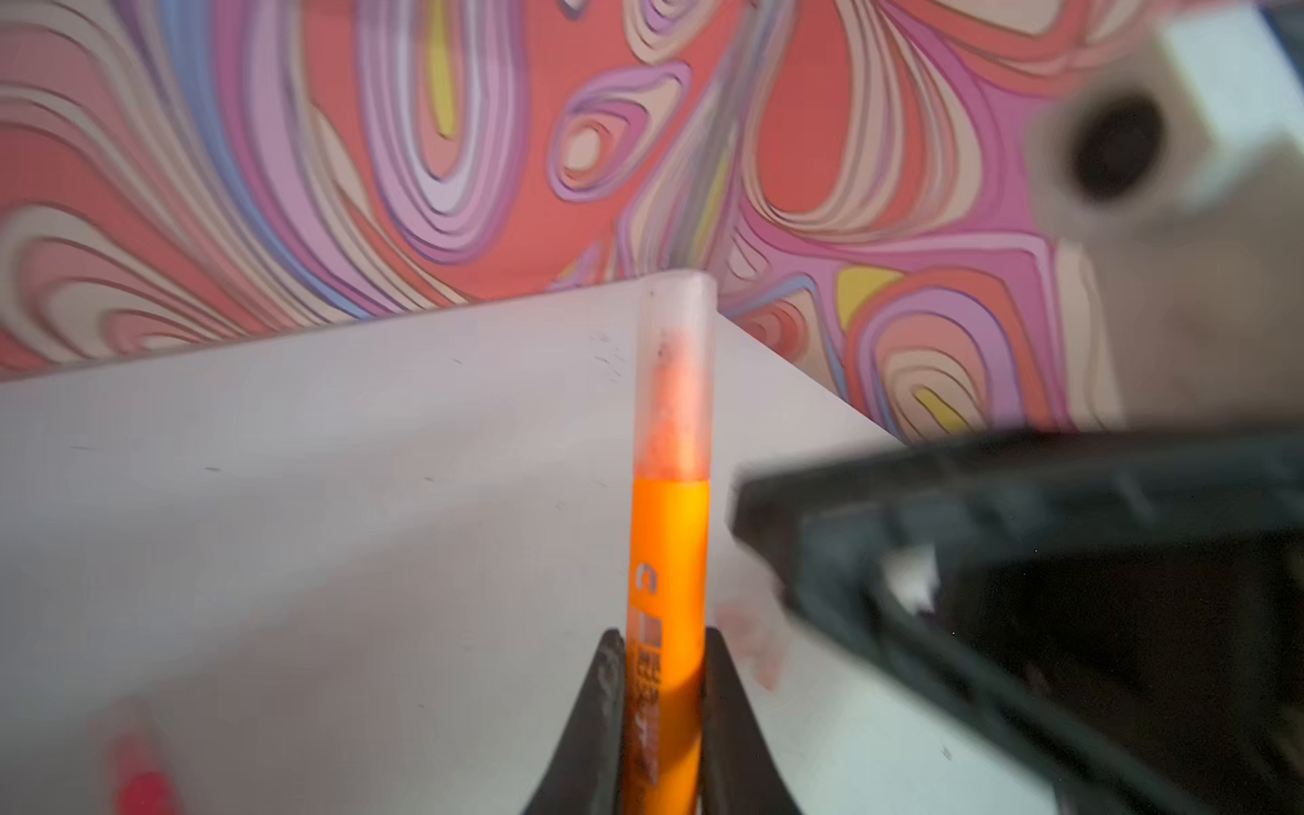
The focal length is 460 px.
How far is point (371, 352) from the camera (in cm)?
46.7
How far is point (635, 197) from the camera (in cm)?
74.1
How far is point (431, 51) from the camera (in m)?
0.442
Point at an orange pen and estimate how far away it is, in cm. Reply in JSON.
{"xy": [690, 286], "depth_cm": 7.7}
